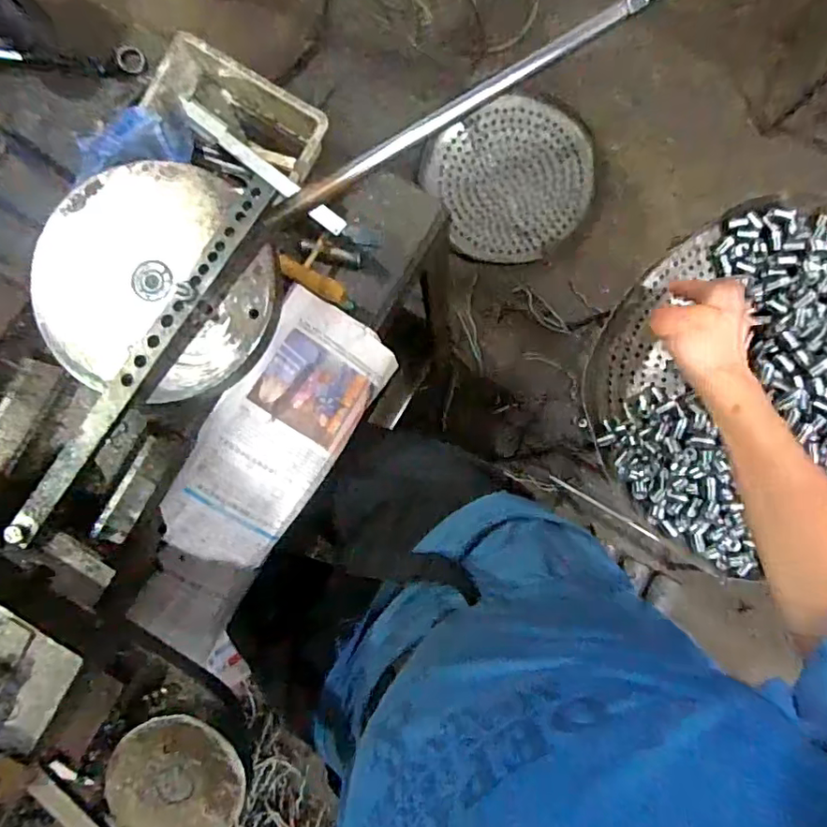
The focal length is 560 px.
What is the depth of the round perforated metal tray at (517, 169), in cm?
130.0
